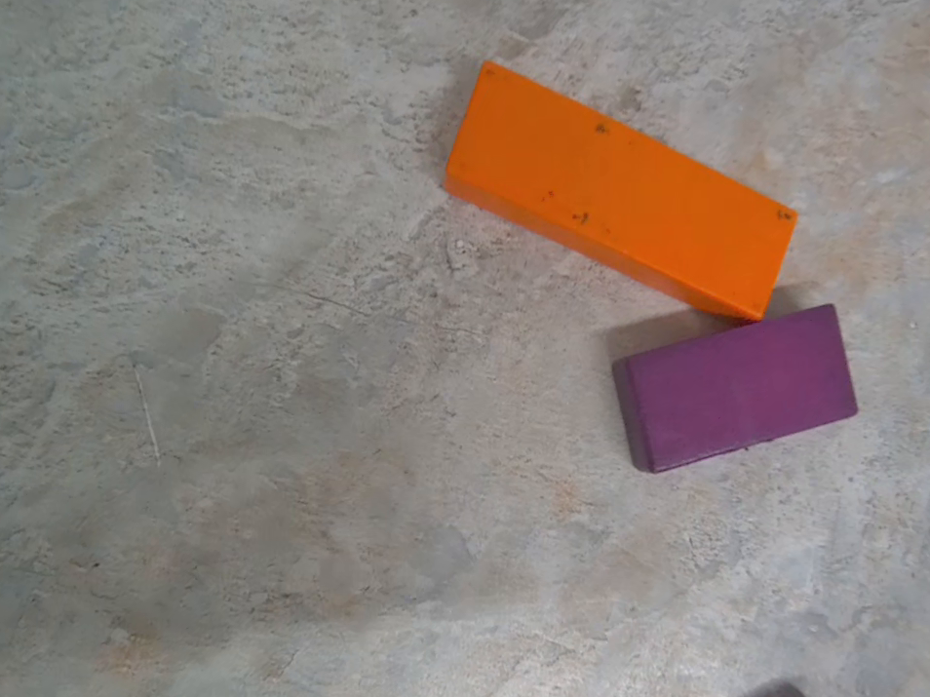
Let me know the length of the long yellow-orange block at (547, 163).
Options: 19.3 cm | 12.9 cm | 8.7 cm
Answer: 8.7 cm
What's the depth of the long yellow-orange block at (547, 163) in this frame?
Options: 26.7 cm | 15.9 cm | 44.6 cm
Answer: 15.9 cm
